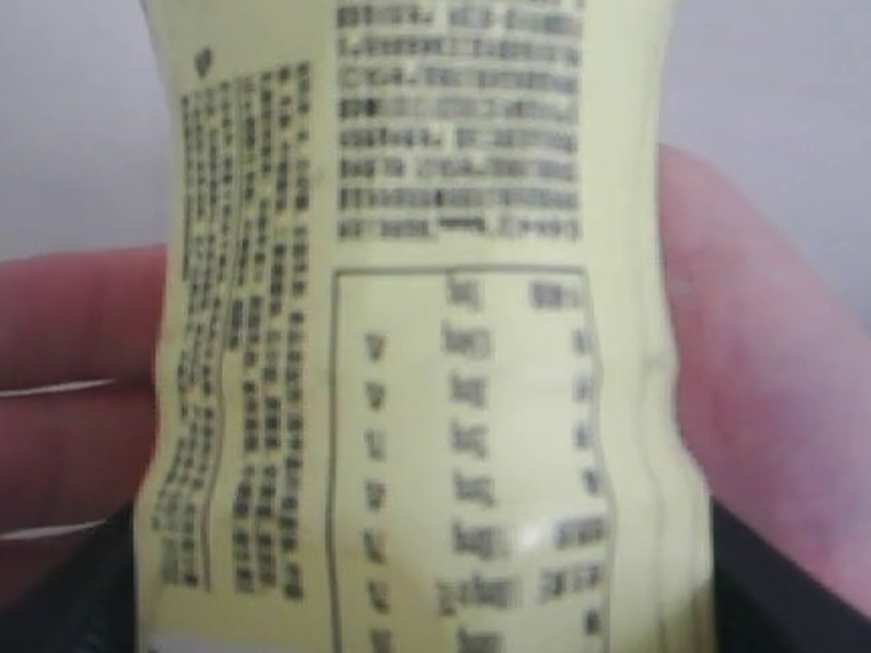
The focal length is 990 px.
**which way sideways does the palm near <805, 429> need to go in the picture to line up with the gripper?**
Left.

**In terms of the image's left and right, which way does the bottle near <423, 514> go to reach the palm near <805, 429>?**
Right.

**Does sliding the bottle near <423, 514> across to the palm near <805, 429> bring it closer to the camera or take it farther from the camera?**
Farther.

